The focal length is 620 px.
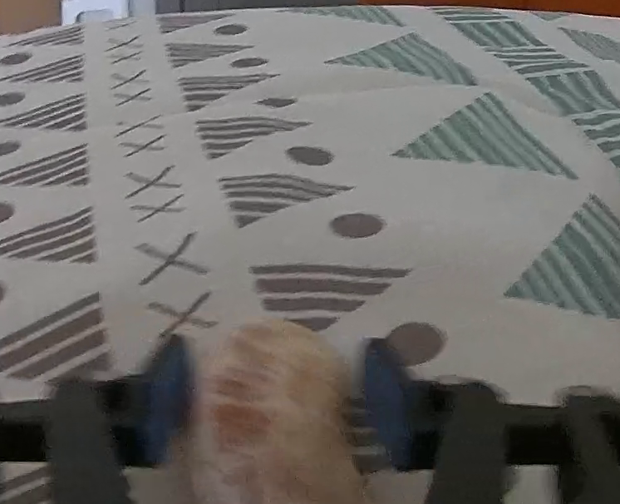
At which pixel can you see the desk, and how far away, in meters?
(203, 166), 0.230 meters

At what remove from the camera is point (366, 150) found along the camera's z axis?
0.246 meters

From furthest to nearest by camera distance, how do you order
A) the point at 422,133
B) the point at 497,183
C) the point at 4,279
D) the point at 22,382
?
the point at 422,133, the point at 497,183, the point at 4,279, the point at 22,382

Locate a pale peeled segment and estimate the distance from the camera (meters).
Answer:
(277,416), 0.125 meters

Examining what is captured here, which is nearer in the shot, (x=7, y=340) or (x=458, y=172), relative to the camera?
(x=7, y=340)

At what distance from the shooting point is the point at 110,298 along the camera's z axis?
0.176 metres

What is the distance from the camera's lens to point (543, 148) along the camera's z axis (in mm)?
258

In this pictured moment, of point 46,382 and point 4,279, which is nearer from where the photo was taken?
point 46,382

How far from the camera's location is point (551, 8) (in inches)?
25.82

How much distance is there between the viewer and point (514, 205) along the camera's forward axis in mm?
226

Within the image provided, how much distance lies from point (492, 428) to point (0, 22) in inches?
61.30

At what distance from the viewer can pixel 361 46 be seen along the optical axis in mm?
327

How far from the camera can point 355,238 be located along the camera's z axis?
204mm

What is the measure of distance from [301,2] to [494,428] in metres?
1.590

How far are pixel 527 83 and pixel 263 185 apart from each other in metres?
0.168

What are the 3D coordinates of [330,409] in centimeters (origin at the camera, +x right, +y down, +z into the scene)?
(0.5, 3.5, 13.4)

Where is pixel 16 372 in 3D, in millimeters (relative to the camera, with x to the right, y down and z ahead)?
(-80, 34, 155)

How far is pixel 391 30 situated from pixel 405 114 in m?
0.103

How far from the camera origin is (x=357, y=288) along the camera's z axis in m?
0.190
